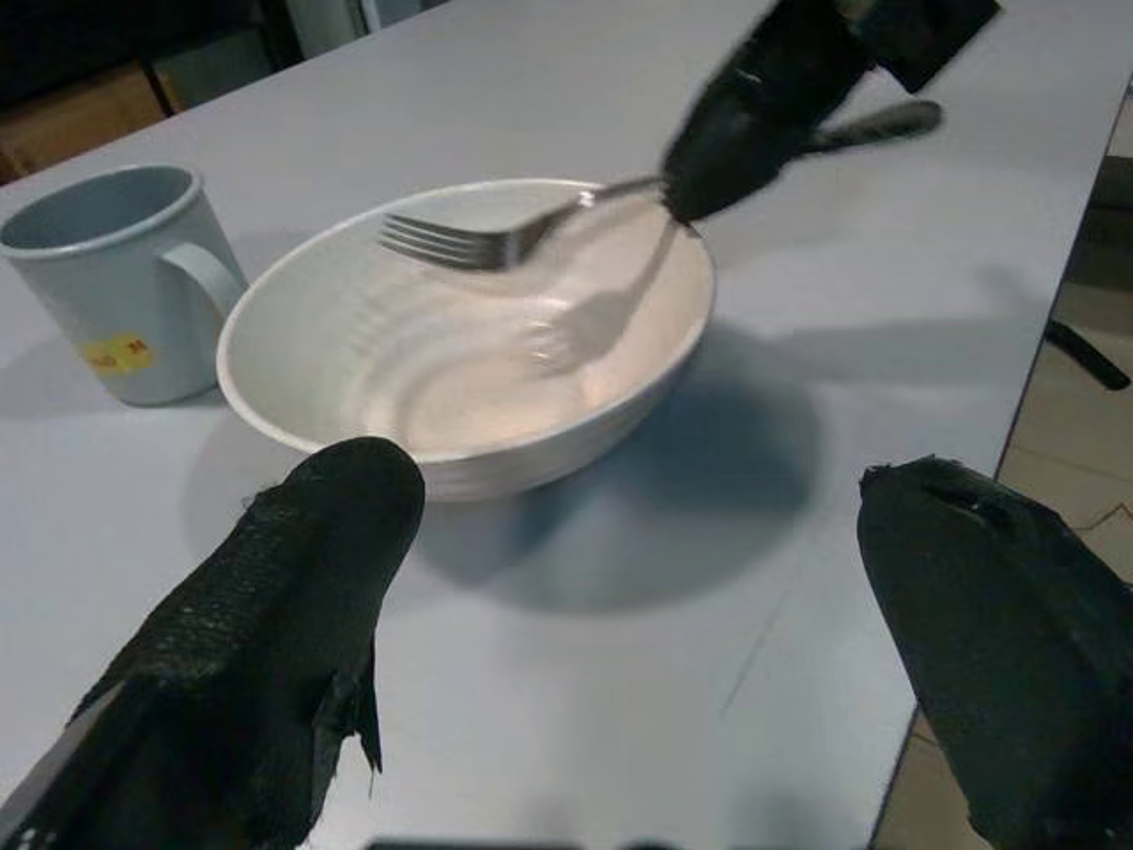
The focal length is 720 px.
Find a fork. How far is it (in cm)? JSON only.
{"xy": [447, 247], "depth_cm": 27.0}
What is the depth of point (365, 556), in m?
0.080
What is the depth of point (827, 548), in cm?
21.1
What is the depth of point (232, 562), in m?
0.065
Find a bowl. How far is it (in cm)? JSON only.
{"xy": [508, 376], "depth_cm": 27.6}
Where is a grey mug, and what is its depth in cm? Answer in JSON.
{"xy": [124, 252], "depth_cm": 25.2}
